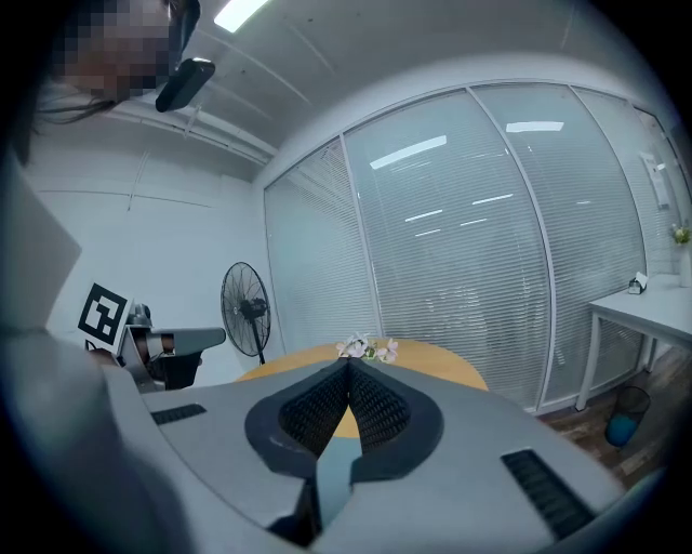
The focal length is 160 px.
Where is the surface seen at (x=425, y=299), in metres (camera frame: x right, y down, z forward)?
(0.472, 0.136, 0.935)

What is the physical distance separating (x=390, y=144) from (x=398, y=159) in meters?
0.16

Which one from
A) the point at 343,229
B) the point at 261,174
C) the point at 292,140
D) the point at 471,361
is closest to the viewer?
the point at 471,361

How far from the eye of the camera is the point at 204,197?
4.201ft

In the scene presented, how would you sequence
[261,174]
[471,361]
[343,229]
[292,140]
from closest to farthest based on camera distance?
[471,361], [343,229], [292,140], [261,174]

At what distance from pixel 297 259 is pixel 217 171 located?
1524mm

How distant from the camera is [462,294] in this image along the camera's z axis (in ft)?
2.71

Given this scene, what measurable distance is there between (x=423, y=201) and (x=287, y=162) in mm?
1483

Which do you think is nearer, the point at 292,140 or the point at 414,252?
the point at 414,252

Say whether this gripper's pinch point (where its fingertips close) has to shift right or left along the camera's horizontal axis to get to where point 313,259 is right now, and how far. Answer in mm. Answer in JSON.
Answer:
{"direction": "left", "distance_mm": 287}

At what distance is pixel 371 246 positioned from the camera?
1.09 m

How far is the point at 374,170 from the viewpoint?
105.0 cm

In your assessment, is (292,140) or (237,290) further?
(292,140)

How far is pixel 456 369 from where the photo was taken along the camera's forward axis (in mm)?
480

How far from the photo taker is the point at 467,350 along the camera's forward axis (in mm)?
806

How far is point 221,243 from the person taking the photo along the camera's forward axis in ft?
4.56

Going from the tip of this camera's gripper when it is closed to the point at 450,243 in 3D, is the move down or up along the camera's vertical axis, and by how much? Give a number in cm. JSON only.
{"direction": "up", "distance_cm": 24.6}

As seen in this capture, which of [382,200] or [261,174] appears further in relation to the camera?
[261,174]

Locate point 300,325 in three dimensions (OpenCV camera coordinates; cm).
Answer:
(-44.6, 44.8, 144.5)

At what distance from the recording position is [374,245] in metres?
1.08

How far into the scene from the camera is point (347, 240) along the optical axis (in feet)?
3.85

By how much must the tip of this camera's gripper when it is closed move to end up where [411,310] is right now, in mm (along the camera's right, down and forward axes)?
(406, 156, 872)

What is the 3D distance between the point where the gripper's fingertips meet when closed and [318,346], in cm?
100.7

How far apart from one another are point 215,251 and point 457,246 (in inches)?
78.90

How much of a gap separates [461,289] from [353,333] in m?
0.79

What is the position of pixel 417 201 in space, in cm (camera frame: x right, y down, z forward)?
(43.9, -47.3, 92.6)

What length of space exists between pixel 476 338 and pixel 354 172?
1.41m
